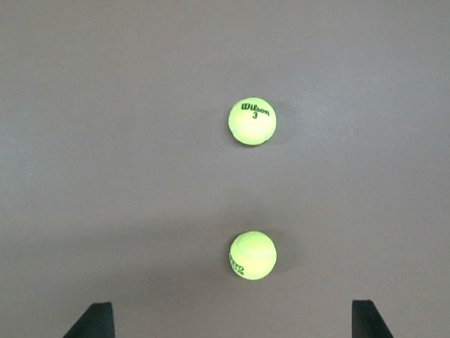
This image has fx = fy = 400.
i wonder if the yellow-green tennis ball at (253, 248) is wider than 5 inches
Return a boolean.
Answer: false
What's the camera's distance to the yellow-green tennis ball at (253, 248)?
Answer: 21.7 inches
